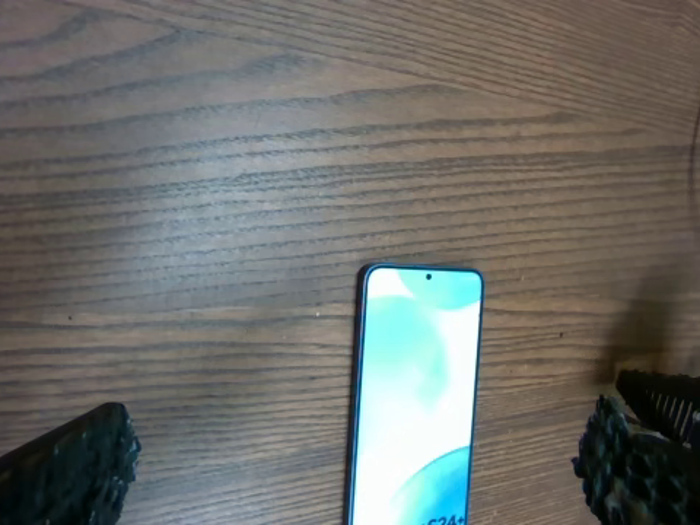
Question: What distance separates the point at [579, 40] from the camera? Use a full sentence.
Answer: In this image, the depth of the point at [579, 40] is roughly 30.3 cm.

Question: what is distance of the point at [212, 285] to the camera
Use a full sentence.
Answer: The point at [212, 285] has a depth from the camera of 21.4 cm.

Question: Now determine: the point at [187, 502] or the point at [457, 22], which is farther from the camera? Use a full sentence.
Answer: Of the point at [187, 502] and the point at [457, 22], the more remote from the camera is the point at [457, 22].

